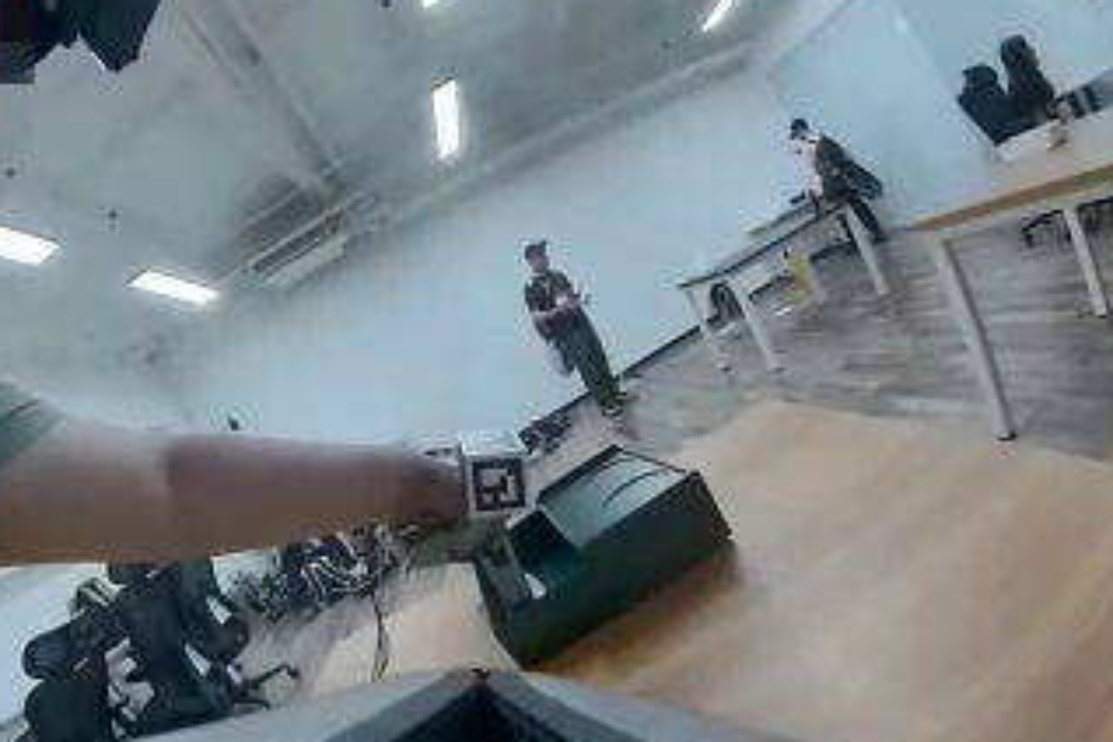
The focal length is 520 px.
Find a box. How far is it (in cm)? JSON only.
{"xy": [603, 547], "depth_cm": 49.2}
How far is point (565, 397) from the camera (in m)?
5.49
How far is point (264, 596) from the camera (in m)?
4.23
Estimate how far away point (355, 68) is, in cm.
372.1
